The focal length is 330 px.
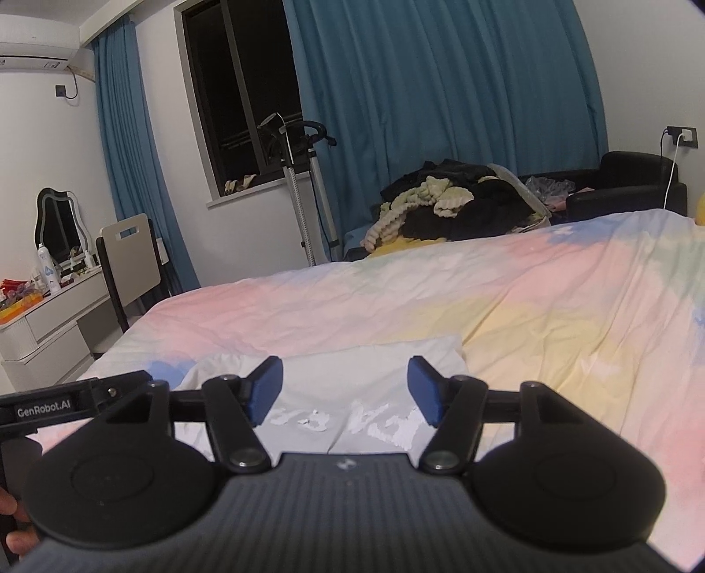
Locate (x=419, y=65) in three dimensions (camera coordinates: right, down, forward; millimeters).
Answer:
(373, -1104, 1359)

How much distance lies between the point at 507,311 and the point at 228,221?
1.74 metres

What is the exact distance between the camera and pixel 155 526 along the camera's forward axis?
36mm

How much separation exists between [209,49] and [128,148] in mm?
807

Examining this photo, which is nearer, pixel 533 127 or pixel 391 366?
pixel 391 366

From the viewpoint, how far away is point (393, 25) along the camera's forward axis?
1273 mm

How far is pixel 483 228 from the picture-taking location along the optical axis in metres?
1.12

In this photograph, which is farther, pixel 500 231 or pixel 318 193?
pixel 318 193

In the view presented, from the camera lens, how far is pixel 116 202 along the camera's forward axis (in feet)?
5.62

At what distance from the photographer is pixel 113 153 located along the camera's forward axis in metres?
1.59

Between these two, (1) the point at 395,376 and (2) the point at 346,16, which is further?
(2) the point at 346,16

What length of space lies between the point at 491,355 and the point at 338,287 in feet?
1.18

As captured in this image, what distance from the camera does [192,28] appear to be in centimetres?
146.8

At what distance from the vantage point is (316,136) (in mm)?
1250

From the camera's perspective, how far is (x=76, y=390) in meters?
0.13

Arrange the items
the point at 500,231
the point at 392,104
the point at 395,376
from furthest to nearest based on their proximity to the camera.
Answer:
1. the point at 392,104
2. the point at 500,231
3. the point at 395,376

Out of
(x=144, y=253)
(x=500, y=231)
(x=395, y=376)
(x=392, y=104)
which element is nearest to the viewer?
(x=395, y=376)

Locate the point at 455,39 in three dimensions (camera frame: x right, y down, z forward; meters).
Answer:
(0.558, -1.241, 1.252)

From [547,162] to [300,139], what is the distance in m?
1.30

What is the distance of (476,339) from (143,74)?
7.706ft

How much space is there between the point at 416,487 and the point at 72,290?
5.272 ft

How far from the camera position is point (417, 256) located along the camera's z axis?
2.273 feet

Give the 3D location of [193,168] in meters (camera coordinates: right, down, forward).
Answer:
(-0.917, -0.704, 1.748)
